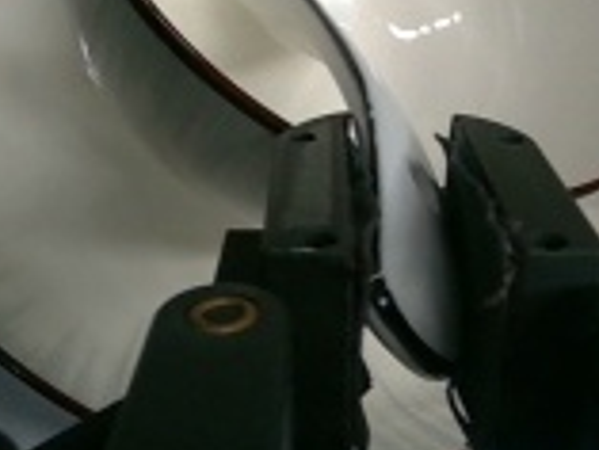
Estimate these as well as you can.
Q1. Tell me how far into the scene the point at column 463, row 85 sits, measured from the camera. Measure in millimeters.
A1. That's 175 mm.

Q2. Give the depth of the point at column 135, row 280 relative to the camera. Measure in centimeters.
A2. It's roughly 15.4 cm from the lens.

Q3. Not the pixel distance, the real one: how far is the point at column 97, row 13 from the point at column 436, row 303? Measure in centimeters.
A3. It's about 6.2 cm.

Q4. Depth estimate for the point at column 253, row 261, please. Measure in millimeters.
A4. It's about 85 mm away.

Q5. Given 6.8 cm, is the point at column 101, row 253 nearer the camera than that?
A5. no

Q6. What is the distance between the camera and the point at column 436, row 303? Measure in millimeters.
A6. The point at column 436, row 303 sits about 89 mm away.

